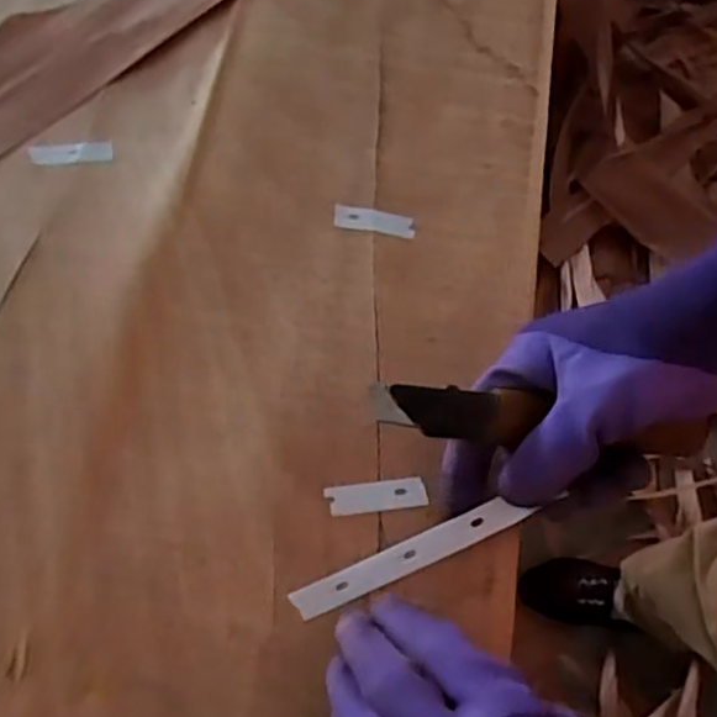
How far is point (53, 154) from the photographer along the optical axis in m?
0.437

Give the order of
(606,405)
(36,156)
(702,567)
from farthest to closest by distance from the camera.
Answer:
(702,567) → (36,156) → (606,405)

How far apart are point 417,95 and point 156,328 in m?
0.209

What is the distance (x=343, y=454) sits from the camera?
14.23 inches

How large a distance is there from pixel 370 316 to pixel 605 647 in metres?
0.901

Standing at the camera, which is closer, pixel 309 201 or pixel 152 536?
pixel 152 536

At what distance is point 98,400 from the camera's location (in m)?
0.374

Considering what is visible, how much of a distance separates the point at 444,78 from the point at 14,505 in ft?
1.107

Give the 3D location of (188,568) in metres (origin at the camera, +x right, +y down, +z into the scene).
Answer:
(-0.076, 0.094, 0.339)

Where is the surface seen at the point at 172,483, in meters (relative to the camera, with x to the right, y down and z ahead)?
(-0.087, 0.058, 0.356)

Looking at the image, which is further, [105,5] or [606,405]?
[105,5]

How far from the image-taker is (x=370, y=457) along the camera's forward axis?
14.27 inches

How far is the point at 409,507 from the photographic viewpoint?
35.3 centimetres

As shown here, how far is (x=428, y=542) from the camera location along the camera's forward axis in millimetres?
339

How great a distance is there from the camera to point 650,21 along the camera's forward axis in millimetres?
1526

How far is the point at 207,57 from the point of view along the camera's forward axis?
461 millimetres

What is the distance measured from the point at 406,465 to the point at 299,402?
6.0cm

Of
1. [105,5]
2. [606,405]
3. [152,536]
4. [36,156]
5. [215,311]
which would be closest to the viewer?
[606,405]

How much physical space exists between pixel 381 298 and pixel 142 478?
0.149m

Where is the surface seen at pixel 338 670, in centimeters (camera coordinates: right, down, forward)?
(-0.8, 12.5, 30.5)

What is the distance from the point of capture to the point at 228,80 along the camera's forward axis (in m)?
0.449

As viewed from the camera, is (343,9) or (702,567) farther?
(702,567)

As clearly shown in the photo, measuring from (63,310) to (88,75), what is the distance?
160 millimetres
